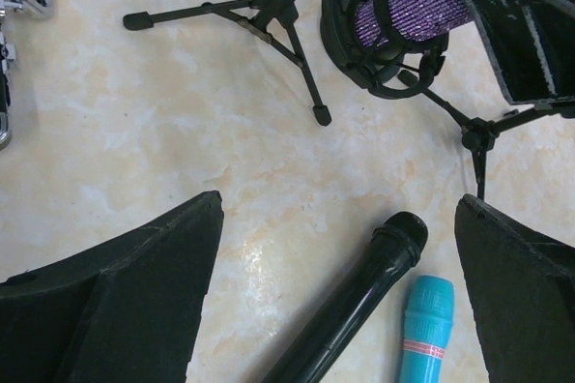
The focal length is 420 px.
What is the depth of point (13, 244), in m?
0.27
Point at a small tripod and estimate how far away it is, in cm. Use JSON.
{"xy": [272, 0], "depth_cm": 34.6}
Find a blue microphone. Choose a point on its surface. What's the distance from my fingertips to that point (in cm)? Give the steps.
Where the fingertips would meet: pixel (334, 205), depth ≈ 14.9 cm
Blue microphone: pixel (428, 314), depth ≈ 38.1 cm
Forward = object depth - fingertip depth = 38.1 - 14.9 = 23.2 cm
Right of the fingertips ≈ 8.6 cm
Down from the fingertips ≈ 13.1 cm
Total distance = √(forward² + right² + down²) = √(23.2² + 8.6² + 13.1²) = 28.0 cm
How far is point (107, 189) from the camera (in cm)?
30.3
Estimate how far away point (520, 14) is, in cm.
18.3
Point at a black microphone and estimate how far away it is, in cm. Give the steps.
Location: (388, 259)
Edges: (333, 293), (367, 318)
Size in the image = √((367 - 333)² + (318 - 293)²) = 42 px
Actual size ≈ 3.5 cm
Distance from the camera = focal length · actual size / size in the image = 420 · 3.5 / 42 = 35.0 cm
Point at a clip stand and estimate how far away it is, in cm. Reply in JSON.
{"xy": [482, 131], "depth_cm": 49.3}
